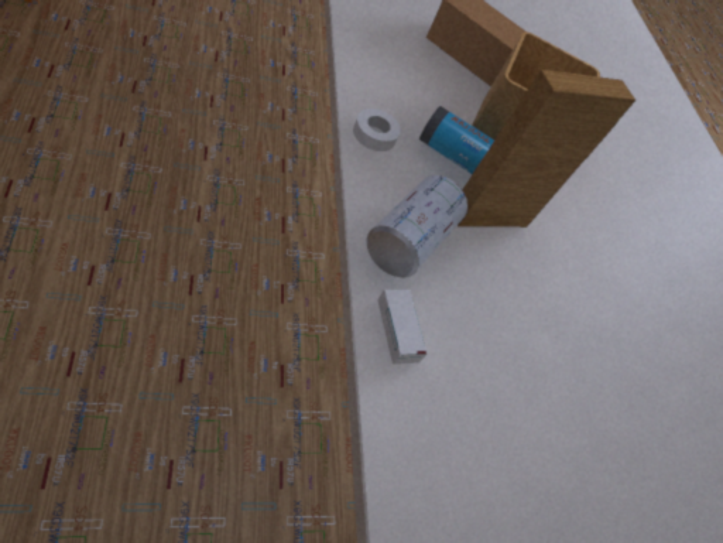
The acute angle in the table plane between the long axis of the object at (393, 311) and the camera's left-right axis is 79°.
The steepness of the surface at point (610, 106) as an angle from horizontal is 90°.
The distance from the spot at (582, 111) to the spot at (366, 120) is 27.4 cm.
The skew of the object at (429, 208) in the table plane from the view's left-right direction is 54°.
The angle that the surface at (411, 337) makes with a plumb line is 90°.
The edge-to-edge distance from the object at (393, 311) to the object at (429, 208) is 1.7 cm.
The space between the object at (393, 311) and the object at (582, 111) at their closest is 14.4 cm.
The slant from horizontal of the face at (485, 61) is 90°.
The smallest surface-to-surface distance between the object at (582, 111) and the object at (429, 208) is 1.1 cm.
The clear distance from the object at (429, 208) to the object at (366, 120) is 8.6 cm.
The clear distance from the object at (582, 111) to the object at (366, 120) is 11.3 cm.
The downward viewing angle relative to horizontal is 52°.
